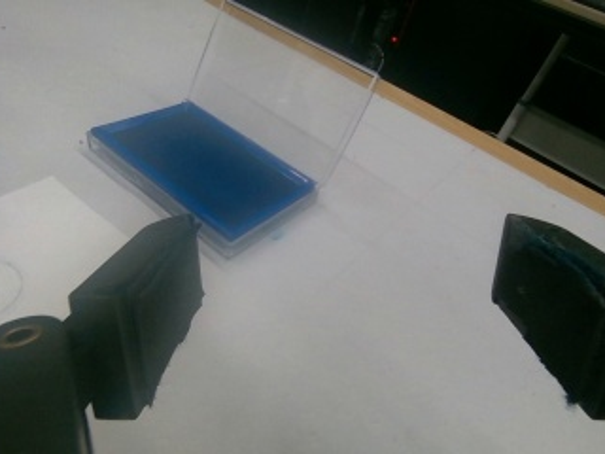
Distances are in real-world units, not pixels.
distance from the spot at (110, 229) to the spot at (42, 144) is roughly 0.096m
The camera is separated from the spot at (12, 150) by 0.268m.
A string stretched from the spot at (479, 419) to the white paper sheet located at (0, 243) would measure 0.257m.
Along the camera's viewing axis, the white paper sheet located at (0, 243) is 0.214m out.
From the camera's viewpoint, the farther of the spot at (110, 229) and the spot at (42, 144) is the spot at (42, 144).
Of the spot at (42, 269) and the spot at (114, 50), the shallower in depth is the spot at (42, 269).
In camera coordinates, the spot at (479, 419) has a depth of 0.198m.
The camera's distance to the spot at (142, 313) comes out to 0.068m.
